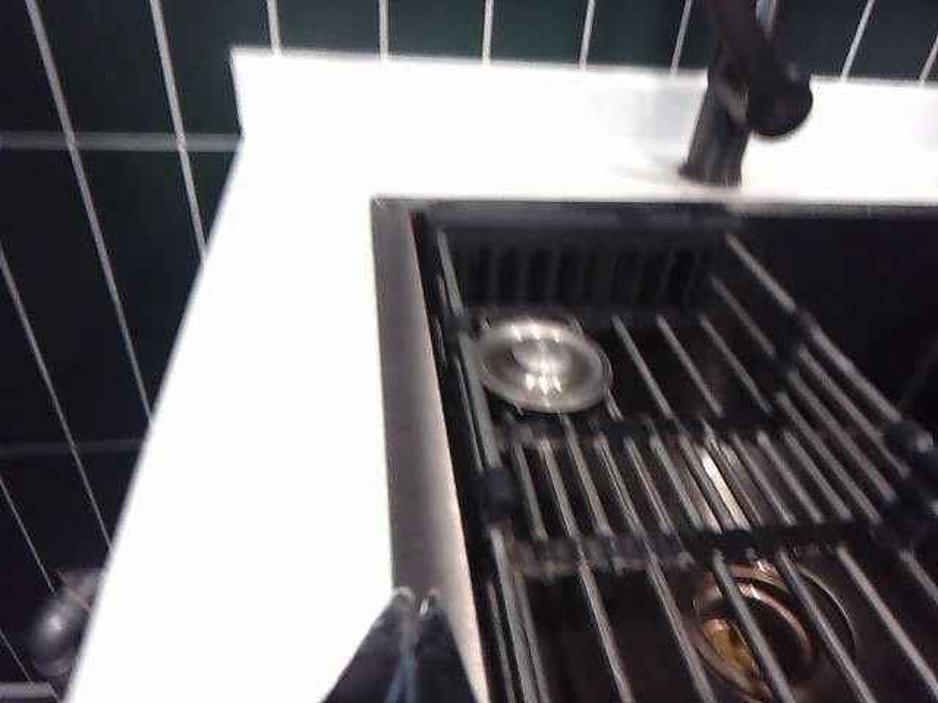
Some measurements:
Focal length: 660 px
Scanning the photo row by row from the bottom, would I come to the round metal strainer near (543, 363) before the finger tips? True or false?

false

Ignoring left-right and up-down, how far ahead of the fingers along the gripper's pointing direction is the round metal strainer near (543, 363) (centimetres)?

27.3cm

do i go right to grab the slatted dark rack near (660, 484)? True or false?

true

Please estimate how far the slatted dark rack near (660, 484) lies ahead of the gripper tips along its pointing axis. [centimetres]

20.9cm

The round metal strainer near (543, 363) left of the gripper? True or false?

false

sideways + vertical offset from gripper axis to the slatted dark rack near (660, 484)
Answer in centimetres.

10.1cm right; 15.0cm down

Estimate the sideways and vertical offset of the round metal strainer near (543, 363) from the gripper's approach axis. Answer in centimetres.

4.3cm right; 11.5cm down

